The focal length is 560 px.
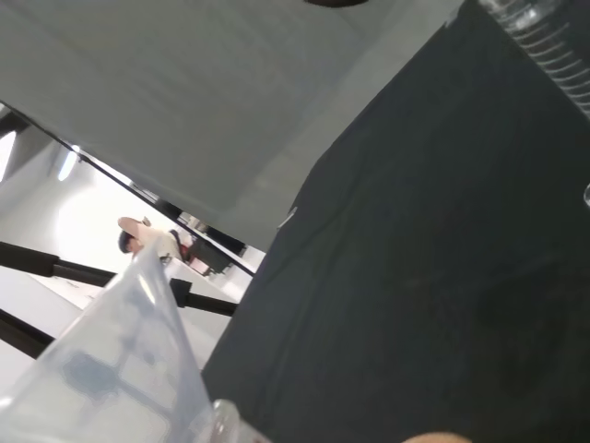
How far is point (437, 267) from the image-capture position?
29.8 cm

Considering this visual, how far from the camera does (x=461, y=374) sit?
0.223 meters

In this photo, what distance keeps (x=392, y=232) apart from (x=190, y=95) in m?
1.529

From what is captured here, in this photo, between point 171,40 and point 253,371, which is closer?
point 253,371

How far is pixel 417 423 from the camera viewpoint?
22.7 cm

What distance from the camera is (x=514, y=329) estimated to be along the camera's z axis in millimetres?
212

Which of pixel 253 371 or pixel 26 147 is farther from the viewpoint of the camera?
pixel 26 147

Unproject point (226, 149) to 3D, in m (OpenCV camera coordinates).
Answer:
(-0.243, -0.248, 1.923)

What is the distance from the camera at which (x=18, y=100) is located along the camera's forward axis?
1.980 m

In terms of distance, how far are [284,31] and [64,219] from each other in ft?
10.502

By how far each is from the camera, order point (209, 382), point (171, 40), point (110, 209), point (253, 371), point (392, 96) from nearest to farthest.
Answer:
1. point (253, 371)
2. point (209, 382)
3. point (392, 96)
4. point (171, 40)
5. point (110, 209)

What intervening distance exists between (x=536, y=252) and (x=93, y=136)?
1984 mm

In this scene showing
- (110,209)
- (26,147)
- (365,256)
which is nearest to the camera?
(365,256)

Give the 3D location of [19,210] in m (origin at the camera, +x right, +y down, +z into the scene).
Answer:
(-2.166, -0.091, 4.440)

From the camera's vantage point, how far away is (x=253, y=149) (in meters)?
1.899

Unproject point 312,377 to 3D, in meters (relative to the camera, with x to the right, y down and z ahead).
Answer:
(0.010, 0.096, 0.352)

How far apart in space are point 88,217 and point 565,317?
4279mm

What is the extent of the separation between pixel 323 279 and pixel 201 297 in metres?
0.315

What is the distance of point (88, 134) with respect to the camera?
200.8 centimetres

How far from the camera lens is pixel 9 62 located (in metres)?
1.884

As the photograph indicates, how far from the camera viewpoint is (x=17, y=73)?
1.907 metres

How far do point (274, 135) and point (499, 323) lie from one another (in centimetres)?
165.9

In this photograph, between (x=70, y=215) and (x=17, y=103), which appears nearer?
(x=17, y=103)
